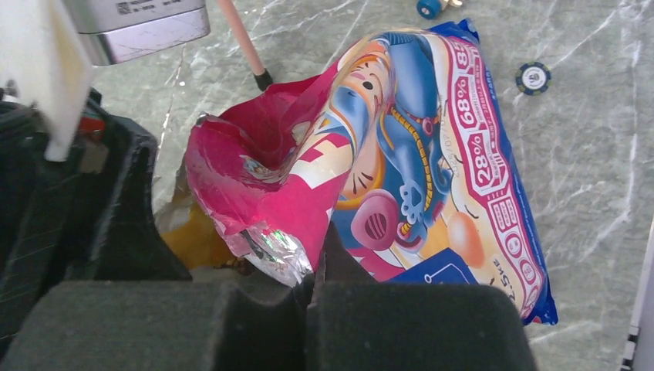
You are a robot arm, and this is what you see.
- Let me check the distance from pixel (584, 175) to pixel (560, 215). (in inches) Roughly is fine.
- About 2 inches
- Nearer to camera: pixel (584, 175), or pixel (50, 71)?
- Pixel (50, 71)
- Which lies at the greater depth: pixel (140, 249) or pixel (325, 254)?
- Pixel (140, 249)
